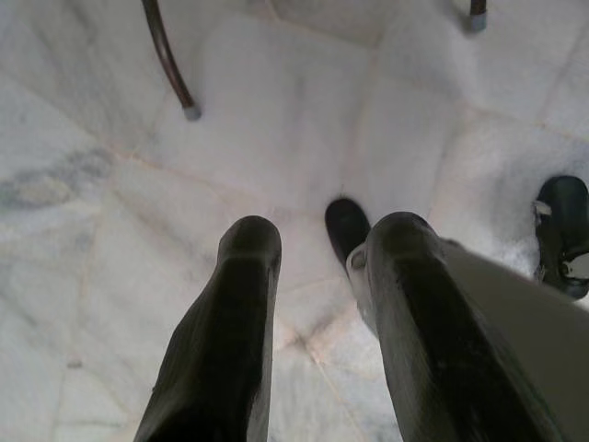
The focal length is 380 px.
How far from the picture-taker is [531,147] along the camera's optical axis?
22.46 inches

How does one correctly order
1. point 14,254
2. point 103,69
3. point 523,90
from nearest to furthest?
point 523,90 → point 103,69 → point 14,254

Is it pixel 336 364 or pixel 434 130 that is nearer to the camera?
pixel 434 130

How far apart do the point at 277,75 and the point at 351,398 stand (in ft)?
1.828

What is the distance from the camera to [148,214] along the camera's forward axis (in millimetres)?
647

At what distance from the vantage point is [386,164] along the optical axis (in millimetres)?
595

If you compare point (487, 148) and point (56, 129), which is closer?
point (487, 148)

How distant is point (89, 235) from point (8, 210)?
0.165 meters

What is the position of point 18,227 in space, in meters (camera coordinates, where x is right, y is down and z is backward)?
(-0.514, 0.011, -0.683)

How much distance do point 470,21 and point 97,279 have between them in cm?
75.1

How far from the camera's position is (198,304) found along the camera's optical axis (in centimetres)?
7.2

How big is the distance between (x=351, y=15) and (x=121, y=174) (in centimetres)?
45.8

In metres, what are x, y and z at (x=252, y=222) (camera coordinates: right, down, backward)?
(-0.012, 0.000, -0.099)

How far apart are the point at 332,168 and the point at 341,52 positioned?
0.180 metres

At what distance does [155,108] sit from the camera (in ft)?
2.032

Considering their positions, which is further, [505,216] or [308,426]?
[308,426]

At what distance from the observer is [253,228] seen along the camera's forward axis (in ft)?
0.313

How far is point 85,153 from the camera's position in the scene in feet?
2.121

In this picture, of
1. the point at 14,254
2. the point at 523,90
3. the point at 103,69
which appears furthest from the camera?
the point at 14,254

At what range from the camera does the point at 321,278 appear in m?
0.629

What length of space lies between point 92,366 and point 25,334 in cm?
14.6

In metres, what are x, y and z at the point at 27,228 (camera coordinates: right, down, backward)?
(-0.497, 0.013, -0.681)

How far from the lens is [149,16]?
19.57 inches
